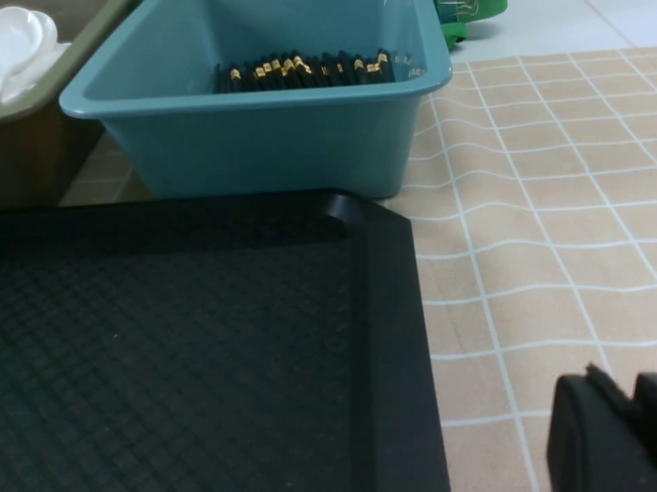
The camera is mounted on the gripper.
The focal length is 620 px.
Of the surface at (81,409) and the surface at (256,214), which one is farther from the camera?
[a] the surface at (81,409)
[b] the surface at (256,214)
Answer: b
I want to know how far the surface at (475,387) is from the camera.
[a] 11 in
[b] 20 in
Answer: a
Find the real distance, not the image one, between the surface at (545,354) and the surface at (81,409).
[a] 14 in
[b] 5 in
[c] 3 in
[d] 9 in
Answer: d
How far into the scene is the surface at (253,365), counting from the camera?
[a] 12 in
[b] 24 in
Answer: a
